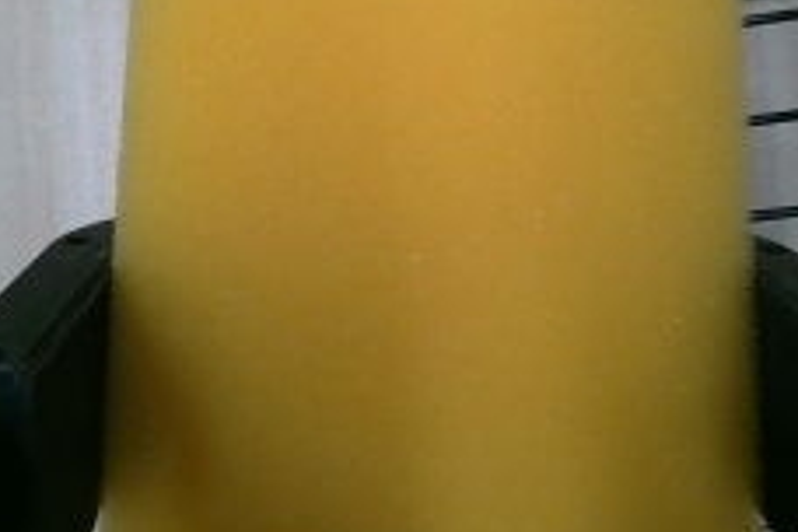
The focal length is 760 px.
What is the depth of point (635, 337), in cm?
6.8
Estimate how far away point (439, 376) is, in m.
0.07
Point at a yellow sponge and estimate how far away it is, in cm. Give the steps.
Location: (432, 425)
Edges: (120, 210), (743, 210)
Apparent size = 743 − 120 = 623 px
Physical size ≈ 5.9 cm
Depth = focal length × physical size ÷ apparent size = 760 × 5.9 ÷ 623 = 7.2 cm
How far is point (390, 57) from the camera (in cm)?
7.0
